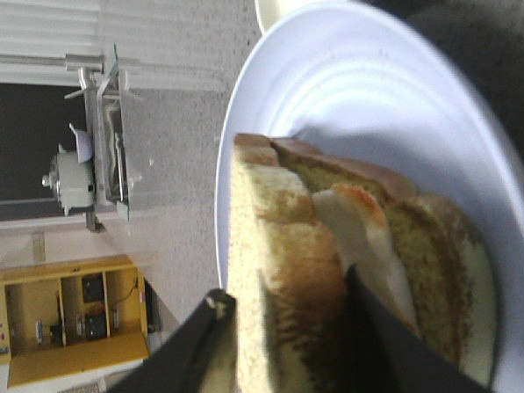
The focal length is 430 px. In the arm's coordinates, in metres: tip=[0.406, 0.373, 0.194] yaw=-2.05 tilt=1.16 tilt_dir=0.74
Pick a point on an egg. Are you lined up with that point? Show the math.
Egg: at (355, 221)
Where the gripper would land if lowered vertically: (289, 319)
Offset right in the picture ≈ -0.007 m (as if seen from straight overhead; perspective puts the point's pixel right of the landing spot)
Offset up in the picture ≈ 0.024 m
Picture right, in the arm's axes = (cos(yaw), sin(yaw)) = (cos(-2.05), sin(-2.05)) = (-0.461, -0.887)
Picture up, in the arm's axes = (-sin(yaw), cos(yaw)) = (0.887, -0.461)
Move = offset right · picture right + offset up · picture up = -0.007 · (-0.461, -0.887) + 0.024 · (0.887, -0.461) = (0.025, -0.005) m
Target = tip + move = (0.406, 0.373) + (0.025, -0.005) = (0.431, 0.368) m
Distance to move = √(0.025² + (-0.005)²) = 0.025 m
Lined up (within 0.02 m)? 0.025 ≥ 0.02, so no
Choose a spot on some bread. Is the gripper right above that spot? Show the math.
Bread: at (264, 265)
Where the gripper would land if lowered vertically: (289, 319)
Offset right in the picture ≈ 0.006 m (as if seen from straight overhead; perspective puts the point's pixel left of the landing spot)
Offset up in the picture ≈ 0.016 m
Picture right, in the arm's axes = (cos(yaw), sin(yaw)) = (cos(-2.05), sin(-2.05)) = (-0.461, -0.887)
Picture up, in the arm's axes = (-sin(yaw), cos(yaw)) = (0.887, -0.461)
Move = offset right · picture right + offset up · picture up = 0.006 · (-0.461, -0.887) + 0.016 · (0.887, -0.461) = (0.011, -0.013) m
Target = tip + move = (0.406, 0.373) + (0.011, -0.013) = (0.417, 0.360) m
Distance to move = √(0.011² + (-0.013)²) = 0.017 m
Lined up (within 0.02 m)? 0.017 < 0.02, so yes
